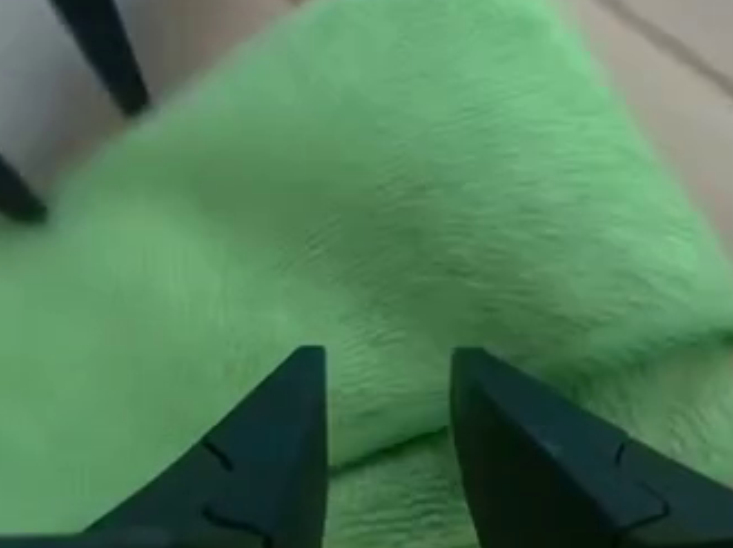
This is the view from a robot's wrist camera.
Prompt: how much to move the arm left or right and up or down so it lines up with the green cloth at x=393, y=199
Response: left by 0.1 centimeters, up by 1.8 centimeters

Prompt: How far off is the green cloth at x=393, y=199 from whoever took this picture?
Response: 13.3 centimeters

